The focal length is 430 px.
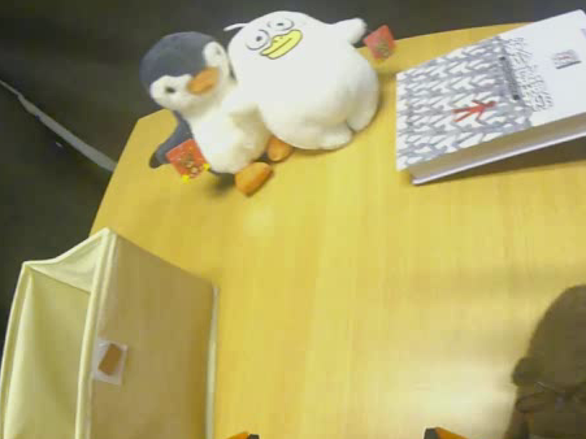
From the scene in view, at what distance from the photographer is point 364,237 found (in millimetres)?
433

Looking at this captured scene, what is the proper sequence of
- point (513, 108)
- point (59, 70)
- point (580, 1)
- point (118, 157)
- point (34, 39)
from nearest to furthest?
1. point (513, 108)
2. point (580, 1)
3. point (34, 39)
4. point (59, 70)
5. point (118, 157)

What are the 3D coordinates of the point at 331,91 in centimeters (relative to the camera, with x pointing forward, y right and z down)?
(44.6, 3.9, -16.1)

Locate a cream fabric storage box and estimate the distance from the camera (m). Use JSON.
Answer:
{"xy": [105, 374], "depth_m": 0.319}

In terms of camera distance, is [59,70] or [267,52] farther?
[59,70]

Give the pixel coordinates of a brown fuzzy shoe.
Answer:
(576,381)

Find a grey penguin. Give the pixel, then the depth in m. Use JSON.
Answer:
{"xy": [203, 108], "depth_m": 0.472}

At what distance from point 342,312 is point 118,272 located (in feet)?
0.72

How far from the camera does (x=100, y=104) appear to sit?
35.99 inches

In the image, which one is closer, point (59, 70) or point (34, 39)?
point (34, 39)

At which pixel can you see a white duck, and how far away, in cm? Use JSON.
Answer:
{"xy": [300, 78], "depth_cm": 43.8}

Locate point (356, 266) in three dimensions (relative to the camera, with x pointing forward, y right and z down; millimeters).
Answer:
(419, 63, 54)

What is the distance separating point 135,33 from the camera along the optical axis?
0.68 meters

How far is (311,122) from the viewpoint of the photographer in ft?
1.55

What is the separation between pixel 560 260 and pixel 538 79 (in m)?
0.20

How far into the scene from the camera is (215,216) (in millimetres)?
573

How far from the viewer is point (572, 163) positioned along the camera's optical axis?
354 mm

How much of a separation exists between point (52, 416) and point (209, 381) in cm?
21.6

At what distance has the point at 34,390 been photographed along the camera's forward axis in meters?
0.40

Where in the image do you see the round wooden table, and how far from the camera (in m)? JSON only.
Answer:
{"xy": [378, 309], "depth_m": 0.384}

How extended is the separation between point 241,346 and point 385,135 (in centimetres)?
32.3

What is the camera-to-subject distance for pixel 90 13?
24.90 inches
